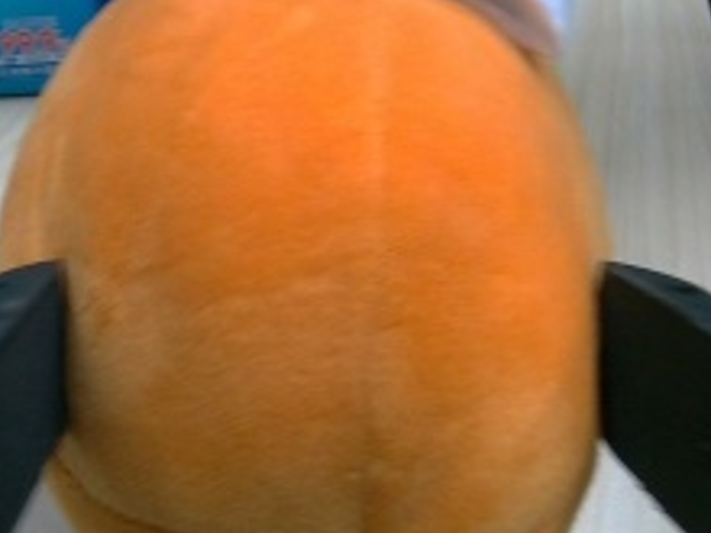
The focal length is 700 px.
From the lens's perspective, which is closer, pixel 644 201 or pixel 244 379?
pixel 244 379

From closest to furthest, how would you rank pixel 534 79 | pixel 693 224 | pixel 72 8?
pixel 534 79, pixel 72 8, pixel 693 224

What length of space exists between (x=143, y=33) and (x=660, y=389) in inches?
2.94

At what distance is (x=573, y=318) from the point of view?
0.086m

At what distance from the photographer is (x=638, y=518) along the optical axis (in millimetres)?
177

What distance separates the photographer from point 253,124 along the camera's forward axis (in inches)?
2.99

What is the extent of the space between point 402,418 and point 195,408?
0.022m

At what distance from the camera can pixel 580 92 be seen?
0.997ft

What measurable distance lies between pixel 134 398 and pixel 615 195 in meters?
0.219

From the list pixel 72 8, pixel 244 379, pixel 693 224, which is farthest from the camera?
pixel 693 224

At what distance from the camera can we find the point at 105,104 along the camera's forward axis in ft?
0.271

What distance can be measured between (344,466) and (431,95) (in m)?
0.042

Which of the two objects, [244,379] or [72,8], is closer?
[244,379]

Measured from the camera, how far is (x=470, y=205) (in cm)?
7.9

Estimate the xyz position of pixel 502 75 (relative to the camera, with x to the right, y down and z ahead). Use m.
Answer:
(0.018, -0.024, 0.089)

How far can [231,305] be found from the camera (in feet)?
0.242

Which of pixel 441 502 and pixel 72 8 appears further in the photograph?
pixel 72 8

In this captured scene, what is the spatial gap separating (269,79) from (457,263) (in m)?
0.029

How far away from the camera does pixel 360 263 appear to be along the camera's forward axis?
7.4 cm

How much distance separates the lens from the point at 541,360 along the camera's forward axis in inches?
3.16

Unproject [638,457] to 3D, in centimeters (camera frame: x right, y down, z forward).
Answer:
(3.3, 2.3, 8.8)

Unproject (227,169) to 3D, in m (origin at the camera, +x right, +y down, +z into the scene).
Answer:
(-0.014, -0.010, 0.074)

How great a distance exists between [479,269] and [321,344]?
1.9 cm
